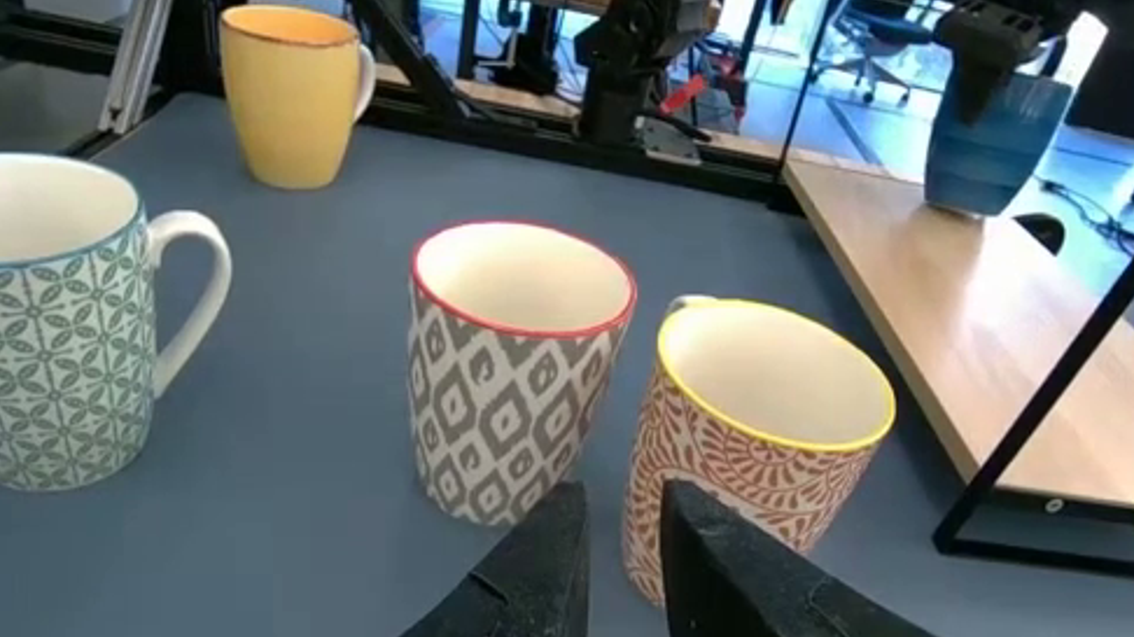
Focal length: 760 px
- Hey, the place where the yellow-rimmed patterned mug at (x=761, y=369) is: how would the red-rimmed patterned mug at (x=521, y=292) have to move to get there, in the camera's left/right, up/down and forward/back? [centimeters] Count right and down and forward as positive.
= [9.0, 3.1, -2.0]
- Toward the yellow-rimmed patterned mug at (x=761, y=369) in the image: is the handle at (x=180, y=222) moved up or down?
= down
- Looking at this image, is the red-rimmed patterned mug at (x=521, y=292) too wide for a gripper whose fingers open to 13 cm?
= no
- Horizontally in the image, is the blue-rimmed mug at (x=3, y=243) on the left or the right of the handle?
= left
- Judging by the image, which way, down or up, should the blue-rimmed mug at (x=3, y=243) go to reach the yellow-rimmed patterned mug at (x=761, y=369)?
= down
